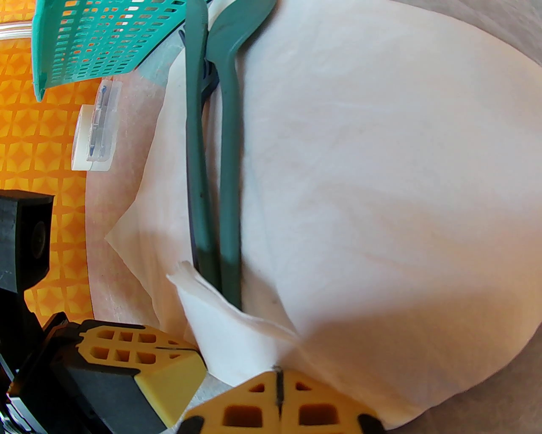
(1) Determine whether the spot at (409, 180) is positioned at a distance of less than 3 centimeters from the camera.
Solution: no
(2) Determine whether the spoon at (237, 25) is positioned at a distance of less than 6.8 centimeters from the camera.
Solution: no
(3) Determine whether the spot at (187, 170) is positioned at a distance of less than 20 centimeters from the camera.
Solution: yes
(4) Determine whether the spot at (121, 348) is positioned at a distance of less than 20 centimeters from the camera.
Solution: yes
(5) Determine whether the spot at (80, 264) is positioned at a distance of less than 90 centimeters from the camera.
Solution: yes
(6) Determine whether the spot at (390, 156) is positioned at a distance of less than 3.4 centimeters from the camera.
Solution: no
